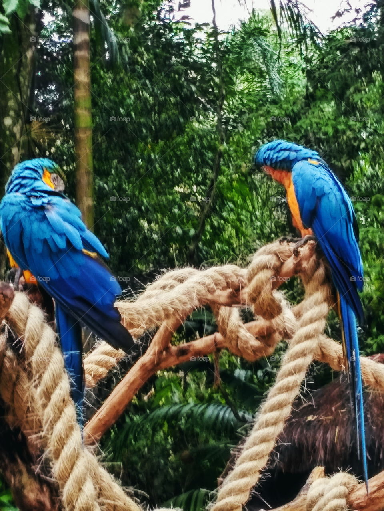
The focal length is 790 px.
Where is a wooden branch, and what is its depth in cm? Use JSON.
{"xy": [153, 365], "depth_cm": 192.4}
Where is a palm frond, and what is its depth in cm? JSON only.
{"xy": [187, 412], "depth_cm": 270.6}
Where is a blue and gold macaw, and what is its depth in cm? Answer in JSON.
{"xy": [331, 237], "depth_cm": 173.8}
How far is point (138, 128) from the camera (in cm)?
281.4
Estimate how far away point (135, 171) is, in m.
2.799
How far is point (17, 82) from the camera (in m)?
2.741
